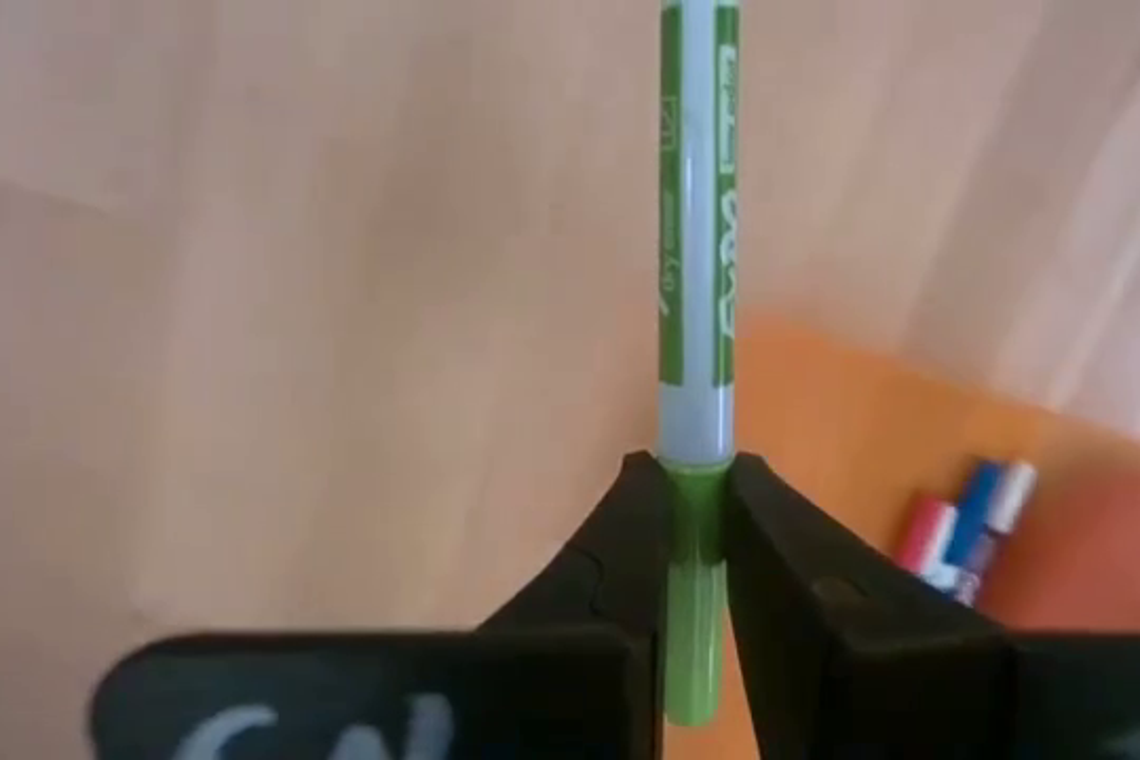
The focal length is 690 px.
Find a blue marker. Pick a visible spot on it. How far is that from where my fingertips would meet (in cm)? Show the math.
Where the fingertips would meet: pixel (686, 502), depth ~ 10.9 cm
Blue marker: pixel (976, 503), depth ~ 28.3 cm
Forward = object depth - fingertip depth = 28.3 - 10.9 = 17.4 cm
Right of the fingertips ~ 13.7 cm
Down from the fingertips ~ 3.1 cm
Total distance = sqrt(forward**2 + right**2 + down**2) = sqrt(17.4**2 + 13.7**2 + 3.1**2) = 22.4 cm
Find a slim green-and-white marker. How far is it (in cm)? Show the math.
Pixel: (697, 129)
Opposite edges: (660, 362), (734, 363)
Size in pixels = sqrt((734 - 660)**2 + (363 - 362)**2) = 74 px
Actual size ~ 1.1 cm
Depth = focal length * actual size / size in pixels = 690 * 1.1 / 74 = 10.3 cm
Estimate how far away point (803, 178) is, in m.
0.222
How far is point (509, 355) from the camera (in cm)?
21.7
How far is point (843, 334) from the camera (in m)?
0.245
